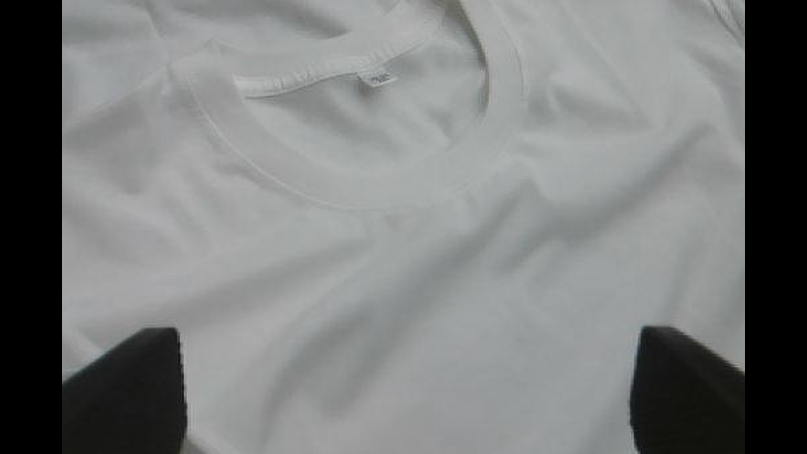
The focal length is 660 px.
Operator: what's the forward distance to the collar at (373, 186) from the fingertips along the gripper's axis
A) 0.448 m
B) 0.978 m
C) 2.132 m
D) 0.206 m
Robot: D
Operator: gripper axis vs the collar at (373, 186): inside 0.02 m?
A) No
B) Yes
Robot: A
